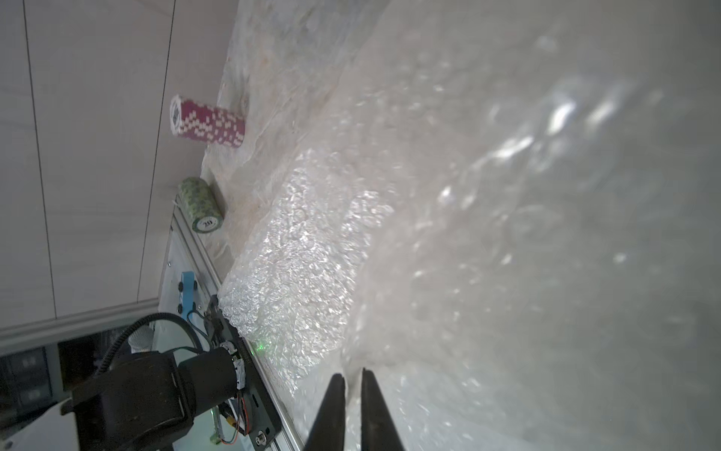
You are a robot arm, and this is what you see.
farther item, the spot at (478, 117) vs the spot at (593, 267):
the spot at (478, 117)
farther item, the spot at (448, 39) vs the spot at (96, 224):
the spot at (96, 224)
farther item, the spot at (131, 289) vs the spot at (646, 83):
the spot at (131, 289)
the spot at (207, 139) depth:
12.2 inches
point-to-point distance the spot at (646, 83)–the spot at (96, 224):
26.6 inches
